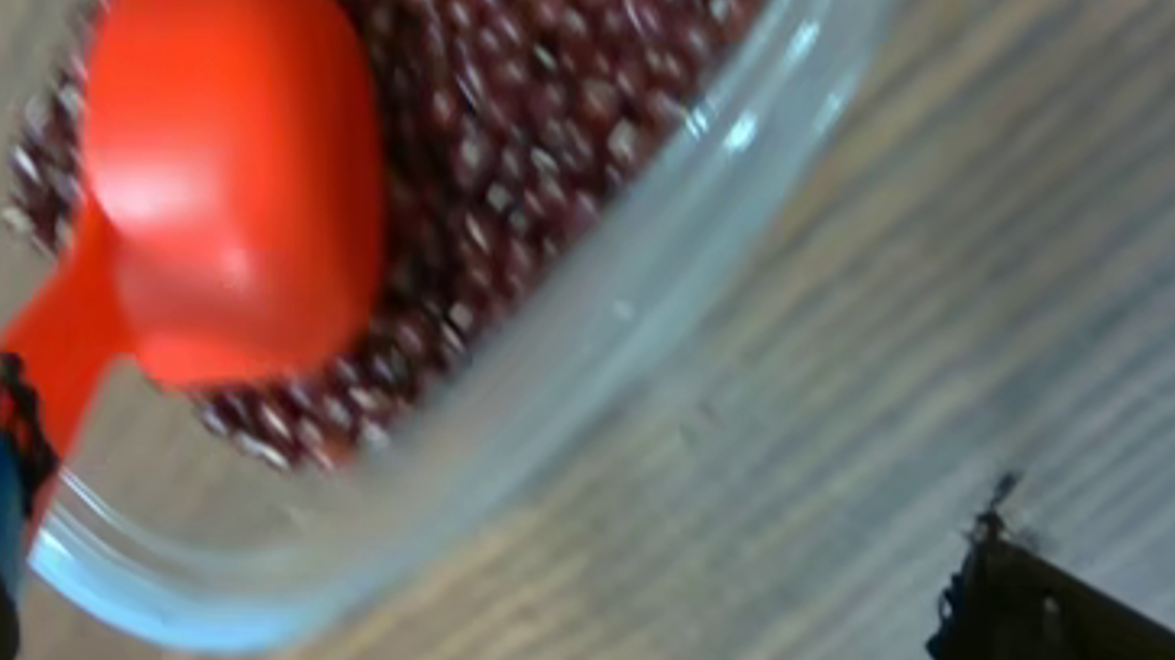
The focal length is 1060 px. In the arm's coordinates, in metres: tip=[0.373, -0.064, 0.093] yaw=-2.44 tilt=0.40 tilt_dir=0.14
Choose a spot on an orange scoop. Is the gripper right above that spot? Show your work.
Orange scoop: at (260, 98)
Where the gripper would land: (657, 284)
Error right in the image ~ -0.042 m
Error up in the image ~ 0.039 m
Image right, in the arm's axes = (cos(yaw), sin(yaw)) = (cos(-2.44), sin(-2.44)) = (-0.764, -0.645)
Image up, in the arm's axes = (-sin(yaw), cos(yaw)) = (0.645, -0.764)
Move = error right * image right + error up * image up = -0.042 * (-0.764, -0.645) + 0.039 * (0.645, -0.764) = (0.057, -0.003) m
New position = tip + move = (0.373, -0.064) + (0.057, -0.003) = (0.430, -0.067) m
Distance to move = sqrt(0.057**2 + (-0.003)**2) = 0.057 m
Lined up (within 0.02 m)? 0.057 >= 0.02, so no
